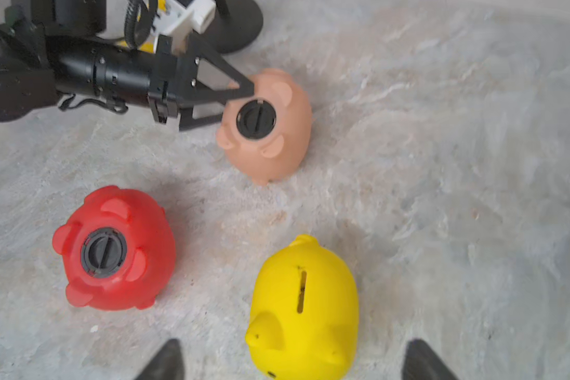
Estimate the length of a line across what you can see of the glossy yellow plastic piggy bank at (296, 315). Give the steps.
True span ≈ 9.1 cm
Endpoints: (251, 307), (357, 326)
Apparent span = √((357 - 251)² + (326 - 307)²) = 108 px
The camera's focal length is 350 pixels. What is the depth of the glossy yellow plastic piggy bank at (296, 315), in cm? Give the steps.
Distance from the camera = focal length · true span / apparent span = 350 · 9.1 / 108 = 29.5 cm
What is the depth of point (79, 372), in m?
0.377
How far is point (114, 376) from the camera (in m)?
0.371
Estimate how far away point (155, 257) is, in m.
0.347
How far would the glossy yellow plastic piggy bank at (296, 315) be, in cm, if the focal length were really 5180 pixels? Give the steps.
Distance from the camera = focal length · true span / apparent span = 5180 · 9.1 / 108 = 436.5 cm
